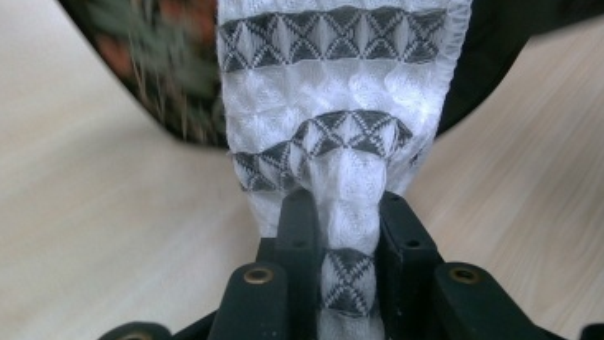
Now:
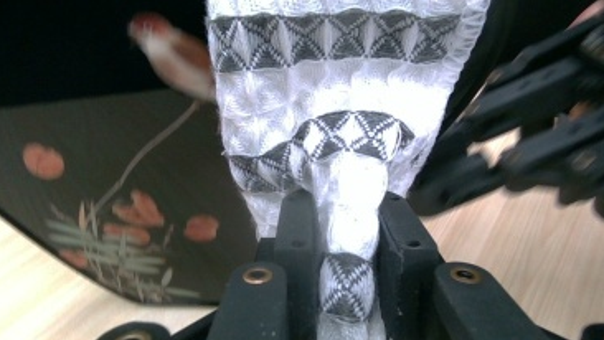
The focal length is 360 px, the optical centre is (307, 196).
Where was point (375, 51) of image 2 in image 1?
moved
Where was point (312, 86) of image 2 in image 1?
moved
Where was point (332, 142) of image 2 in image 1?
moved
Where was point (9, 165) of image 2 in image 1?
out of view
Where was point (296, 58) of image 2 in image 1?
moved
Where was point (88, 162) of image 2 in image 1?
out of view
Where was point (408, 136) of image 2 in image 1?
moved
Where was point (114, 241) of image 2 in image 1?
[169, 31]
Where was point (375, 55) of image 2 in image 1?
moved
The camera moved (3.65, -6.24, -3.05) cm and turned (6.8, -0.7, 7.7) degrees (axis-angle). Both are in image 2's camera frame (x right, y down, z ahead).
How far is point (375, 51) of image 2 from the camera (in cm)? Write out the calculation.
In image 1: it moved, so can't triangulate
Estimated depth: about 8.4 cm
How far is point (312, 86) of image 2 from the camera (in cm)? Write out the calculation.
In image 1: it moved, so can't triangulate
Estimated depth: about 8.7 cm
